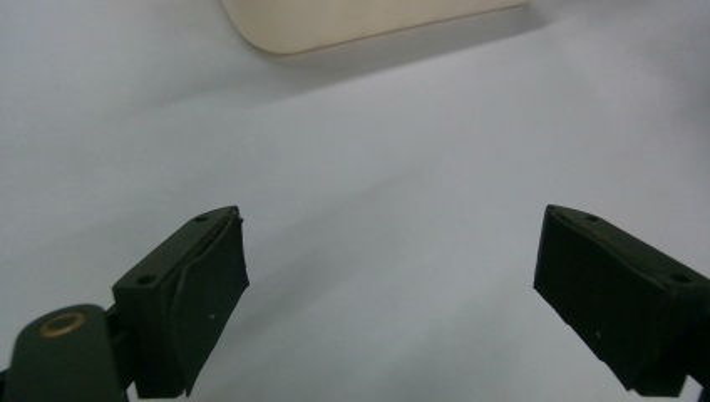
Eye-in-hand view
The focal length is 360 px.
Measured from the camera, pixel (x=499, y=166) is 7.6 inches away.
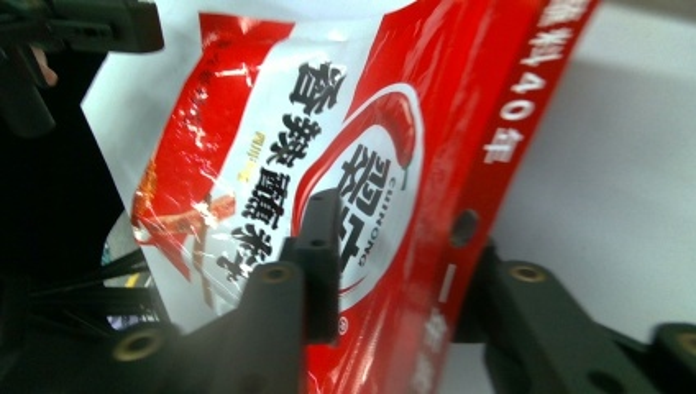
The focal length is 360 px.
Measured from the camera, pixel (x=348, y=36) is 6.7 inches away.
